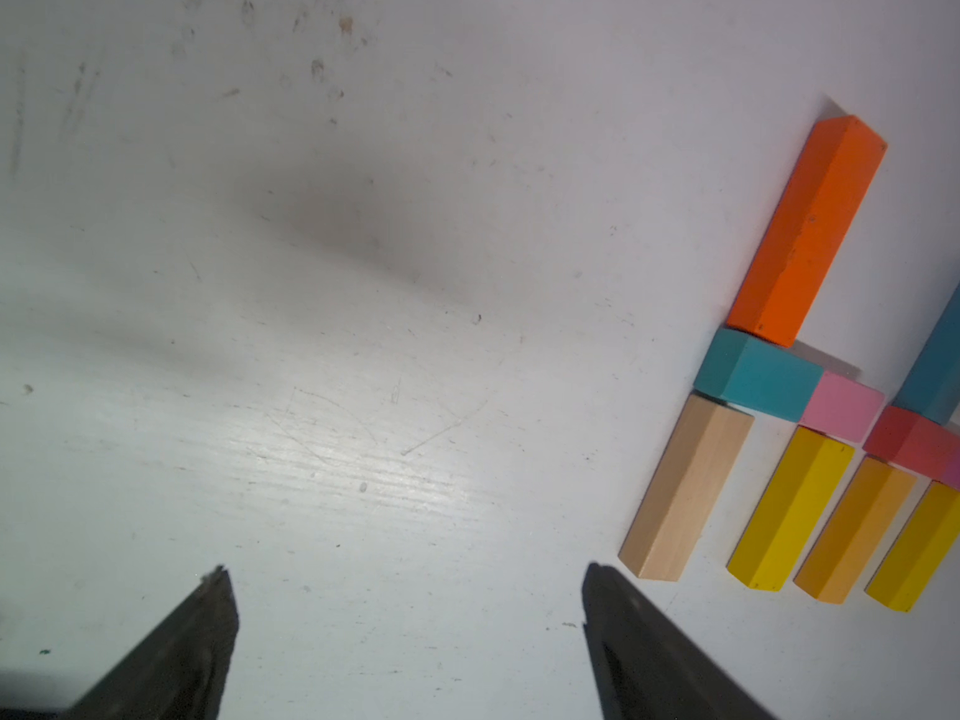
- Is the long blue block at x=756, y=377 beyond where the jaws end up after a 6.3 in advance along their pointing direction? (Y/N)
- N
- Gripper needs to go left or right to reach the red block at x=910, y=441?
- I'm going with right.
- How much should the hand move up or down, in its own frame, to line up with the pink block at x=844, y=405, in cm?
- It's 3.2 cm down in the gripper's frame.
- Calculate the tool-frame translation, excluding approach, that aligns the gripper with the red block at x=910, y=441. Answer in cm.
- Shift 29.1 cm right and 6.7 cm down.
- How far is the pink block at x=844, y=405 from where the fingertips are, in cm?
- 25.2 cm, roughly.
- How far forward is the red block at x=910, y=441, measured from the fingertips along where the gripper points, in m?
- Around 0.135 m to go.
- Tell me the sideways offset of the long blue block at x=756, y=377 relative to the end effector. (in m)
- Just about 0.153 m right.
